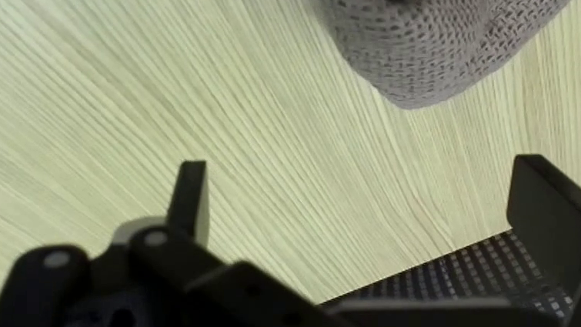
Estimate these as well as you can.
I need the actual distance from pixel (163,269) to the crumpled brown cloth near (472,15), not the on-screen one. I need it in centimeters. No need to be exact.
19 cm.
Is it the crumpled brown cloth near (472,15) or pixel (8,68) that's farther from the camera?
Pixel (8,68).
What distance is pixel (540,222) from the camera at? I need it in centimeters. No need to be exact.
15 cm.
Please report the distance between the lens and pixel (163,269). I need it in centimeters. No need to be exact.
10 cm.
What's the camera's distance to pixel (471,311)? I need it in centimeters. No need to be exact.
10 cm.
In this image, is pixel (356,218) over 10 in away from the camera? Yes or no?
Yes.
